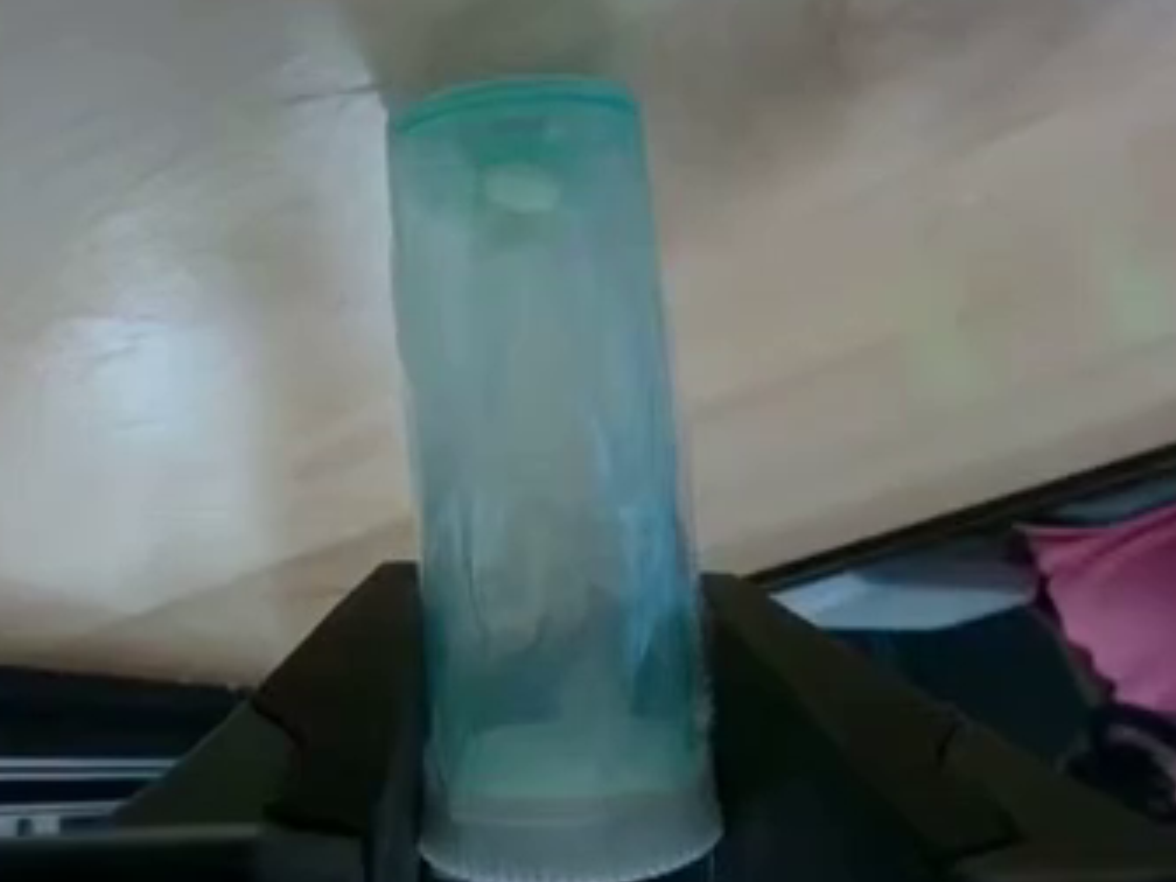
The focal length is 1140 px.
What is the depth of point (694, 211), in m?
0.127
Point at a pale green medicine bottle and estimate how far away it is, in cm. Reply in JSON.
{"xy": [540, 456], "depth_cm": 8.8}
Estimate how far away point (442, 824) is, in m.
0.085
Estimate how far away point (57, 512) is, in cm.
17.5
